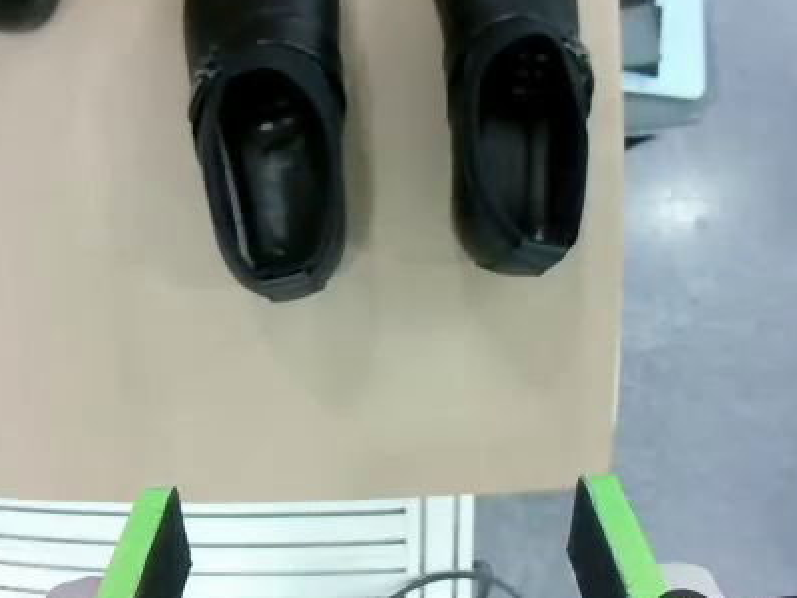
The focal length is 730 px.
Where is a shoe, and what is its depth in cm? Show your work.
Location: (260, 12)
Endpoints: (193, 73), (340, 65)
Apparent span = √((340 − 193)² + (73 − 65)²) = 147 px
Physical span ≈ 7.5 cm
Distance = focal length × physical span ÷ apparent span = 730 × 7.5 ÷ 147 = 37.2 cm
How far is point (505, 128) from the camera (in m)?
0.407
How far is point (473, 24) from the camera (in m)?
0.360
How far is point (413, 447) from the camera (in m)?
0.468
